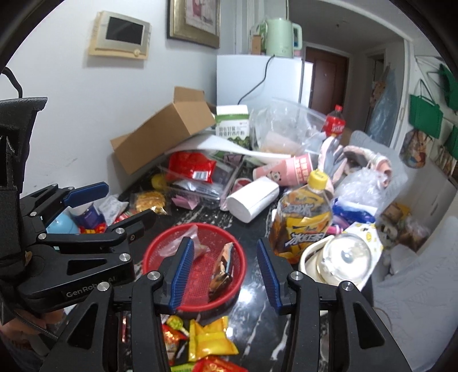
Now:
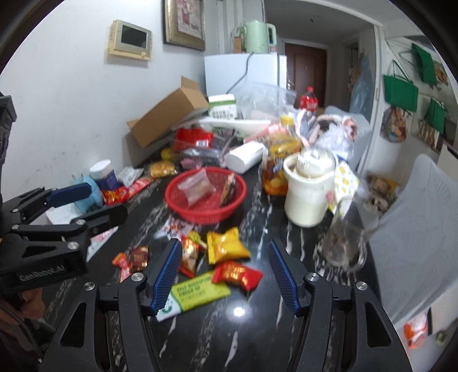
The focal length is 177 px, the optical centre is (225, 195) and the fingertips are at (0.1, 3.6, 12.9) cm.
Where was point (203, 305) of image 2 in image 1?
out of view
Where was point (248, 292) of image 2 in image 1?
out of view
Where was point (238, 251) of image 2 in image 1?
[223, 350]
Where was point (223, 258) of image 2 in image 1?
[205, 356]
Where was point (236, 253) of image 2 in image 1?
[221, 352]
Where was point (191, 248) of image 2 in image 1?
[170, 343]
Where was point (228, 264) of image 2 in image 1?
[210, 363]
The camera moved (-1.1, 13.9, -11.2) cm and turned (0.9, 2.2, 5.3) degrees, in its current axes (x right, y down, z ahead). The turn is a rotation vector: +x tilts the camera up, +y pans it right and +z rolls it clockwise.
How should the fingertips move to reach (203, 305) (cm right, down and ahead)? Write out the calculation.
In image 1: out of view, so can't triangulate
Estimated depth ≈ 23.9 cm
Right of the camera ≈ -3.4 cm
Down from the camera ≈ 17.4 cm
From the fingertips = (right, down, depth) − fingertips = (-3.4, 17.4, 23.9) − (0.1, 3.6, 12.9) = (-3.5, 13.8, 11.0) cm
Between the fingers? no
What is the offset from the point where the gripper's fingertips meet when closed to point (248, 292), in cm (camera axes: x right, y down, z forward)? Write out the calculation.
In image 1: out of view, so can't triangulate
Estimated depth ≈ 25.6 cm
Right of the camera ≈ 3.7 cm
Down from the camera ≈ 15.8 cm
From the fingertips = (right, down, depth) − fingertips = (3.7, 15.8, 25.6) − (0.1, 3.6, 12.9) = (3.6, 12.2, 12.7) cm
Between the fingers? no
